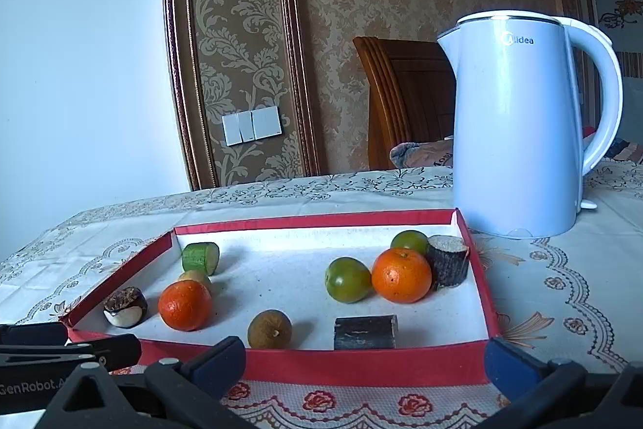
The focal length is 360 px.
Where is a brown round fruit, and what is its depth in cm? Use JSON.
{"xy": [270, 328], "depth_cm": 21.3}
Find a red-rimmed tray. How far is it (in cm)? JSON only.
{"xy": [355, 365], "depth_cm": 18.1}
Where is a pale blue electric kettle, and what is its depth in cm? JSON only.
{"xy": [521, 122], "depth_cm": 31.2}
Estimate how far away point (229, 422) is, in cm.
6.2
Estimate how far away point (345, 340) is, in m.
0.186
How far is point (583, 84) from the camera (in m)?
2.343
